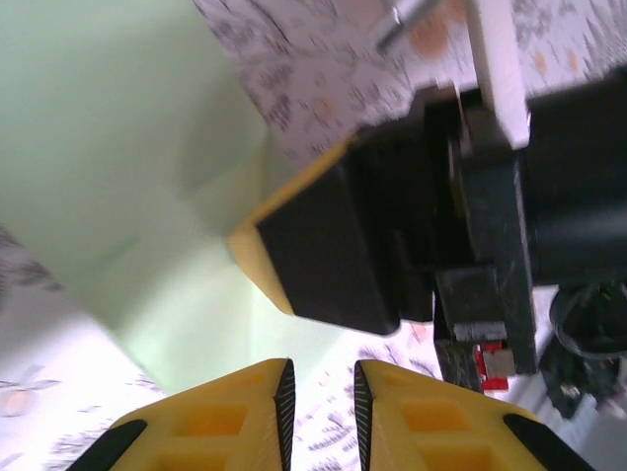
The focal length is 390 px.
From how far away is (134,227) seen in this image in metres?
0.138

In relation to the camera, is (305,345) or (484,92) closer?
(484,92)

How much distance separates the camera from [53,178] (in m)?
0.124

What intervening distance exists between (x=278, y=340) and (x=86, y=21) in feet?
0.460

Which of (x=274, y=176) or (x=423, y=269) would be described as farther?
(x=274, y=176)

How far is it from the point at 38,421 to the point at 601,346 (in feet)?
1.310

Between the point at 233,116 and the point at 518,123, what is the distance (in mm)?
109

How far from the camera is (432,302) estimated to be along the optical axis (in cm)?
11.8

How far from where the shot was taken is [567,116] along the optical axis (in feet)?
0.304

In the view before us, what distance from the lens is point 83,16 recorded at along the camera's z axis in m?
0.128

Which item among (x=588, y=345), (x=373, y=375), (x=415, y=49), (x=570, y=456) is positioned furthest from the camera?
(x=588, y=345)

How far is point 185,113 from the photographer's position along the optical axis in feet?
0.483

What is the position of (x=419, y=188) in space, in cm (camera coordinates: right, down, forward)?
(2.9, -1.3, 10.5)

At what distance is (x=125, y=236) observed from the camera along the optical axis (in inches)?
5.37

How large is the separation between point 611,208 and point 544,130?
0.024 m

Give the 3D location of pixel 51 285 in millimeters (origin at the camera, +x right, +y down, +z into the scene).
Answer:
(-85, 16, 125)

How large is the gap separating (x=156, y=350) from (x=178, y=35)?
0.119 meters

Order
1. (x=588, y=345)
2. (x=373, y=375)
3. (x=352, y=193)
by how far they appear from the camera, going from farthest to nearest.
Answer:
(x=588, y=345) → (x=352, y=193) → (x=373, y=375)

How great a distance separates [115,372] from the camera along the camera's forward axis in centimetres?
13.5

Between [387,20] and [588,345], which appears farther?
[588,345]

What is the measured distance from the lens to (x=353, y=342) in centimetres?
19.6

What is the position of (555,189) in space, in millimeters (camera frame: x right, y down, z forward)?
(58, -11, 90)

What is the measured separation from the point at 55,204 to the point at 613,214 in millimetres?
158
